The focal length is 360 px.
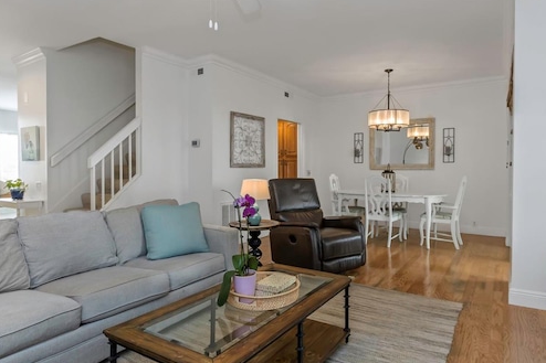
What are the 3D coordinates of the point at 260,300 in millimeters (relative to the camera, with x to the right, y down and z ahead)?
(-58, 576, 1723)

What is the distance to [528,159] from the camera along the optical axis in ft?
8.91

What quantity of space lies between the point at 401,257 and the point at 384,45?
259 cm

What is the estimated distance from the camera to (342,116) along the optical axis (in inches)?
281

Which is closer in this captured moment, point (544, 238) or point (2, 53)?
point (544, 238)

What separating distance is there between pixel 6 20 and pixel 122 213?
2620 millimetres

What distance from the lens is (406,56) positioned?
4.68 m

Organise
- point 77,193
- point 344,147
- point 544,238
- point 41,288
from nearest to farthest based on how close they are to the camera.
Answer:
point 41,288 → point 544,238 → point 77,193 → point 344,147

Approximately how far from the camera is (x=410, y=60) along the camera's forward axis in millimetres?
4822

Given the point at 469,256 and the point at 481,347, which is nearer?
the point at 481,347

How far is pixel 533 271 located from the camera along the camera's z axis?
8.87 ft

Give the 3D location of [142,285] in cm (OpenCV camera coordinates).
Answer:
(-78, 63, 219)

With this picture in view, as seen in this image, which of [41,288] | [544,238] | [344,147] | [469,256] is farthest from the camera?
[344,147]

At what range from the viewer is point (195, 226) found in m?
2.92

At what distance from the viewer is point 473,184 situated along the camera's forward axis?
5.83m

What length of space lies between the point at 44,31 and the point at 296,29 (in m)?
2.74

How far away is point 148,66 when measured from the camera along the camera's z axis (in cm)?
466

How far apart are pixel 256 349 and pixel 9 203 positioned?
4.90 metres

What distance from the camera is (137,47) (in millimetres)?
4581

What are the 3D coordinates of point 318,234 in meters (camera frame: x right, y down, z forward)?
(0.45, 0.51, 3.44)

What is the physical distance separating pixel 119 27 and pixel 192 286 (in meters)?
2.93

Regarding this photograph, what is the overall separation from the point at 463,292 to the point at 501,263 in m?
1.31

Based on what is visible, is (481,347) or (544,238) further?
(544,238)
